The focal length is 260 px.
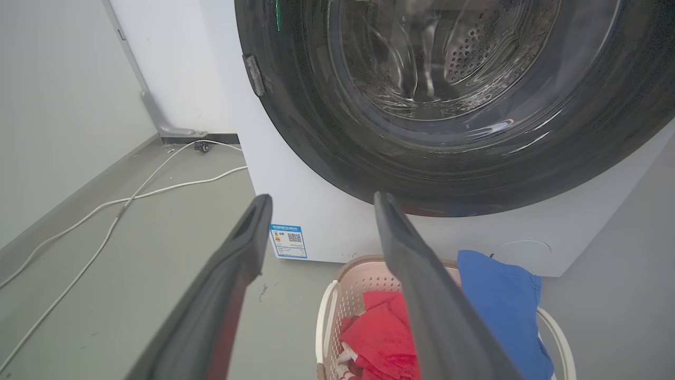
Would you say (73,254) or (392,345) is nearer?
(392,345)

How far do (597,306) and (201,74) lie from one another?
128.9 cm

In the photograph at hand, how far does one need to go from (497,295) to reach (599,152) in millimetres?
217

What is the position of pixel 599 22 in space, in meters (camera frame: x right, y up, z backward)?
(0.292, 0.177, -0.266)

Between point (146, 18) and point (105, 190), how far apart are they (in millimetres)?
612

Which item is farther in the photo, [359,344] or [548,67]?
[359,344]

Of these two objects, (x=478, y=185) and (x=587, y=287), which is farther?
(x=587, y=287)

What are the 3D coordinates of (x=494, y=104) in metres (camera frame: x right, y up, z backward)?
(0.224, 0.111, -0.360)

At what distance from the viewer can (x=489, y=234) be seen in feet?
1.499

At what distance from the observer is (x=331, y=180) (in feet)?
1.261

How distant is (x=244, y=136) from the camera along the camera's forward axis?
40.0 cm

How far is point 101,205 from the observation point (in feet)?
2.758

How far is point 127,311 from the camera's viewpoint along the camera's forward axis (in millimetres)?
545

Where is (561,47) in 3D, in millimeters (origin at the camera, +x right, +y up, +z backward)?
(275, 165, -301)

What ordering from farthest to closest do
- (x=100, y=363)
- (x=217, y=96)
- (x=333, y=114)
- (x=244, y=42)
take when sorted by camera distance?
1. (x=217, y=96)
2. (x=100, y=363)
3. (x=333, y=114)
4. (x=244, y=42)

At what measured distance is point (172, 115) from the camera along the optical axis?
41.87 inches

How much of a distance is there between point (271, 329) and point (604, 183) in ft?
1.997

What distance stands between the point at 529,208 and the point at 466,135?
0.556 feet

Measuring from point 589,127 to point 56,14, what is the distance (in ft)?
4.007

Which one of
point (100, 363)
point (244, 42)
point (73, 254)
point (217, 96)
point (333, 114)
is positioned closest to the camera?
point (244, 42)

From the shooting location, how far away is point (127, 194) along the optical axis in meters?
0.880

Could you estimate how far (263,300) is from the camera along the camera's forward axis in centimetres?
54.6

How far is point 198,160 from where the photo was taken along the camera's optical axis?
102.9 centimetres
